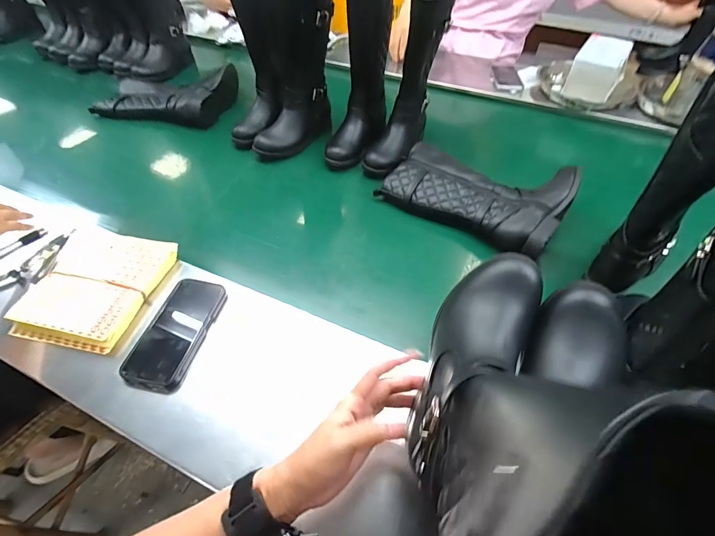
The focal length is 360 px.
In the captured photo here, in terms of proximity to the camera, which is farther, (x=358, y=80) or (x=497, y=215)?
(x=358, y=80)

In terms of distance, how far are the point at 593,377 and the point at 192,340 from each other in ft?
1.553

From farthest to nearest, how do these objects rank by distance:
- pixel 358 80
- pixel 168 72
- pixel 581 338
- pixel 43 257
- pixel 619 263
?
pixel 168 72
pixel 358 80
pixel 43 257
pixel 619 263
pixel 581 338

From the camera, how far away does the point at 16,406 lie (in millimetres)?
667

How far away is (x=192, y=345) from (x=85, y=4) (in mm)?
1308

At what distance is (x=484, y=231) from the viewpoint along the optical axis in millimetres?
644

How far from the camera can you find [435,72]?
143.3 centimetres

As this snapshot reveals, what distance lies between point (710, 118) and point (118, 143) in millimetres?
1492

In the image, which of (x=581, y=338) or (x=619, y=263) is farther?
(x=619, y=263)

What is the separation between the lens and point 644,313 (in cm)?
41.6

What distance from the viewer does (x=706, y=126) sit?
385 mm

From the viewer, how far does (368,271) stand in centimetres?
63.3

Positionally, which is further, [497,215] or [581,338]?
[497,215]

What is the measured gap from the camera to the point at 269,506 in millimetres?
297

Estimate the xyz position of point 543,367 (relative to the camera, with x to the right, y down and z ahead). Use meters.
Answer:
(0.162, 0.087, 0.314)

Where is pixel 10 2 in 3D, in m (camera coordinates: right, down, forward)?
(-1.331, -1.020, 1.382)

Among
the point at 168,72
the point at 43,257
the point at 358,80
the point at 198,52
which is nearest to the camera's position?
the point at 43,257

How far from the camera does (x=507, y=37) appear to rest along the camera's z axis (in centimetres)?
126.6

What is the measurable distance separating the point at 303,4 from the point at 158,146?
2.391 ft

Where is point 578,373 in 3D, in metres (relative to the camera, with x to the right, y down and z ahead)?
(0.187, 0.089, 0.304)

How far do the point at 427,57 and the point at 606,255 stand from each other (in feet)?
1.633

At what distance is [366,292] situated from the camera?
60.5 centimetres

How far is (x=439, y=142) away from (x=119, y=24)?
4.175 ft
